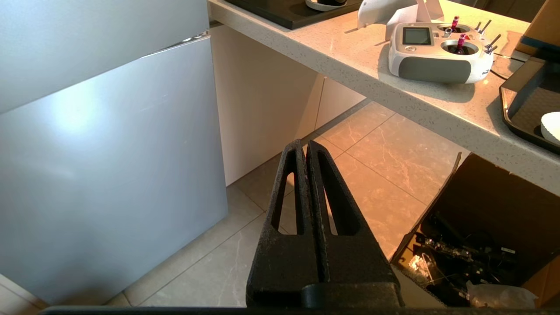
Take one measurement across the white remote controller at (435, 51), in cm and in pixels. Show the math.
Physical span ≈ 16.0 cm
Endpoints: (390, 47), (493, 58)
Apparent span = √((493 − 390)² + (58 − 47)²) = 104 px
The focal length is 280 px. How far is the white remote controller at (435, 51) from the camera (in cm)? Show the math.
Distance from the camera = focal length × physical span / apparent span = 280 × 16.0 / 104 = 43.1 cm
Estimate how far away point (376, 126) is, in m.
1.83
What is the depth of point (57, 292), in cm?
78.3
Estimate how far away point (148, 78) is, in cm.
64.2
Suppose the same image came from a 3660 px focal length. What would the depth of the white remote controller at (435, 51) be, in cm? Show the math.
Distance from the camera = focal length × physical span / apparent span = 3660 × 16.0 / 104 = 563.1 cm
